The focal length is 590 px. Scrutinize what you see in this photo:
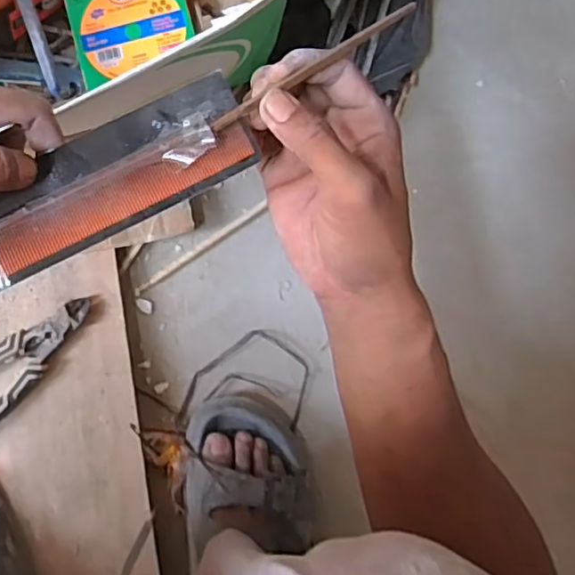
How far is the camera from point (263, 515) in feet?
1.92

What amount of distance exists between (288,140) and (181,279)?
1.185 feet

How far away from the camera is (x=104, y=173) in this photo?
10.78 inches

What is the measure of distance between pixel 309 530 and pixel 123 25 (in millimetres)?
485

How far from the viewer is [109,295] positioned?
577 mm

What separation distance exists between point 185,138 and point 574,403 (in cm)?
56.1

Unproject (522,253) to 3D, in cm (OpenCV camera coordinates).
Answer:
(23.0, -5.1, 69.7)

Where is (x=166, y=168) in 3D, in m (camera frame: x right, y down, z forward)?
(-0.061, -0.059, 0.281)

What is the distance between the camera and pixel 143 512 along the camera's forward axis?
58.2 cm

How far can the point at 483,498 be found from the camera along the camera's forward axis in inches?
16.09

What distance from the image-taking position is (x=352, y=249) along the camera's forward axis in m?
0.30

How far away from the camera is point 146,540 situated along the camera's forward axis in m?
0.59

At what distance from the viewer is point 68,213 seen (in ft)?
0.90

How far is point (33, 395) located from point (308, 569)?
1.412 feet

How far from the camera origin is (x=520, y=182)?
700 mm

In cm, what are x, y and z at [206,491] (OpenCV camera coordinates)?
(-8.3, 16.9, 58.0)

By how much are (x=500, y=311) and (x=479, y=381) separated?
7.3 cm
